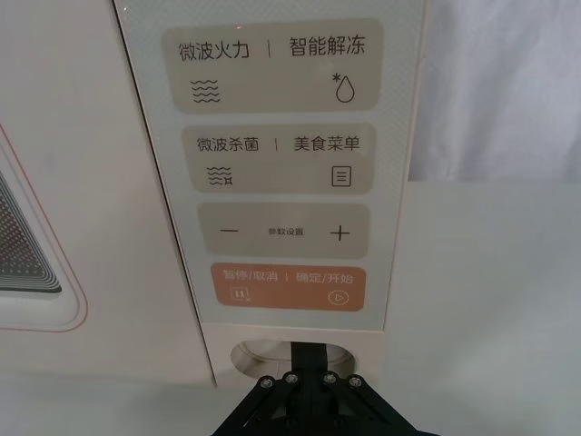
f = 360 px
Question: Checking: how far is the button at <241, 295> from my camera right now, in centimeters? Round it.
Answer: 14

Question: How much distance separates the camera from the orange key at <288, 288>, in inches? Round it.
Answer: 5

